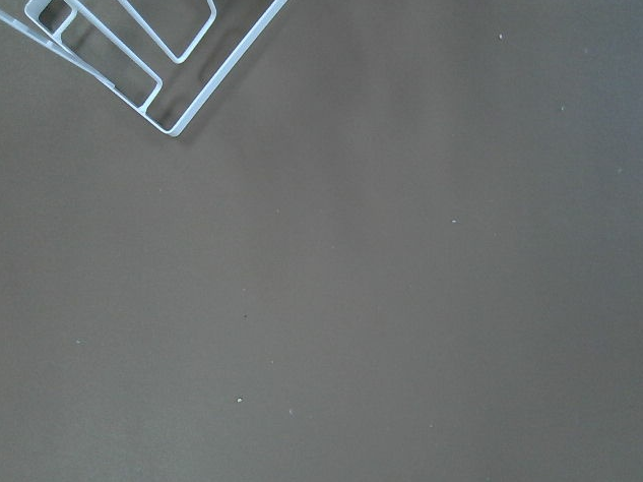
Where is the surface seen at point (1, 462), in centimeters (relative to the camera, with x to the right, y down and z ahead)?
(-23.8, 16.4, 34.8)

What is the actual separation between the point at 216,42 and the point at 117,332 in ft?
0.71

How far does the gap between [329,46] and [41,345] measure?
297 millimetres

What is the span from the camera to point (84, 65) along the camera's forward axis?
324 millimetres

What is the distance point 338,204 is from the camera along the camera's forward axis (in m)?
0.33

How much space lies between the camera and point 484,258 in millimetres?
335

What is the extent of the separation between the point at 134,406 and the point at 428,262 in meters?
0.24

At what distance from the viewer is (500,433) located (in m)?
0.34

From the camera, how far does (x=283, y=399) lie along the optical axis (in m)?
0.34

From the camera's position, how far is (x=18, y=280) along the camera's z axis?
0.34m

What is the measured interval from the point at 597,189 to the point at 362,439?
24.5 centimetres

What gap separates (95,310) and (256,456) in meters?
0.16

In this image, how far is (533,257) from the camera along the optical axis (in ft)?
1.10

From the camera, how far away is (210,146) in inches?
13.11

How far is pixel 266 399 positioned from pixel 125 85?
0.24 meters

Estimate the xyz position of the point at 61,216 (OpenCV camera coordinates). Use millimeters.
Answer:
(-185, -18, 337)

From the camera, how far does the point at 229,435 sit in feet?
1.13

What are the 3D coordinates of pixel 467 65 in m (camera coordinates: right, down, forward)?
(0.101, -0.122, 0.328)
